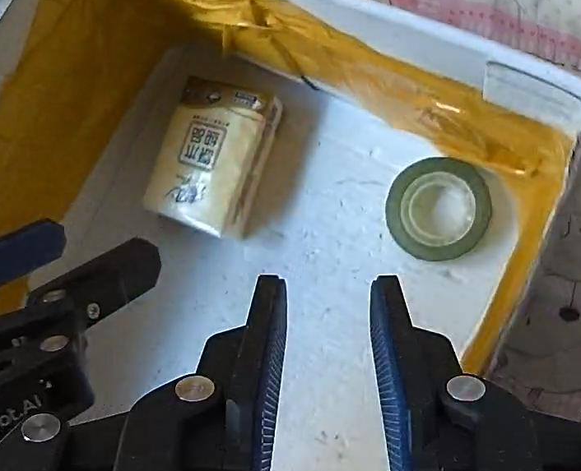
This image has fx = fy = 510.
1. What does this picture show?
It shows a black gripper over a white, tape-edged box holding a small printed pack and a roll of green tape.
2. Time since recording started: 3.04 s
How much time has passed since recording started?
3.04 seconds
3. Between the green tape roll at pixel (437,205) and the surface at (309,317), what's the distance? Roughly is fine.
8 centimetres.
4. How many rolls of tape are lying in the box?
There is one roll of tape.
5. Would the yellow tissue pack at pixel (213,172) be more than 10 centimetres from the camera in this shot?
Yes.
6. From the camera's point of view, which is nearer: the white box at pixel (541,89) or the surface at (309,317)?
The white box at pixel (541,89).
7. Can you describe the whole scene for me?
A black robotic gripper reaches into a white box whose edges are covered with shiny yellow-brown tape. Inside the box are a cream-coloured pack with dark printed characters and a green roll of tape. Patterned fabric can be seen outside the box.
